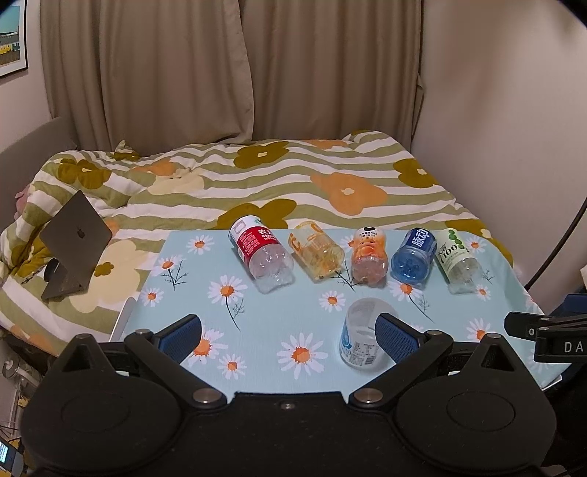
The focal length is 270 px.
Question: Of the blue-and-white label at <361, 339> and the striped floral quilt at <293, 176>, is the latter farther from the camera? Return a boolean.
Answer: true

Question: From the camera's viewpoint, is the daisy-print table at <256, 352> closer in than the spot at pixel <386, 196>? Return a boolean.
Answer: true

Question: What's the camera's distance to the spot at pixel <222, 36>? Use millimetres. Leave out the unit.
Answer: 953

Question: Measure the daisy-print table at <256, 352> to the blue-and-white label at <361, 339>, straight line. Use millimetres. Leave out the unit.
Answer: 132

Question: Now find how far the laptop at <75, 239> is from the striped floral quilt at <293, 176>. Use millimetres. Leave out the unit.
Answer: 764

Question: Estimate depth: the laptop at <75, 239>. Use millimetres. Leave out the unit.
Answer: 611

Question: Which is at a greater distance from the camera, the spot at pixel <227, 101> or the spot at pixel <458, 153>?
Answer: spot at pixel <227, 101>

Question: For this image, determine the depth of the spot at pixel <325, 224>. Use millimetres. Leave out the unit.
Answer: 788

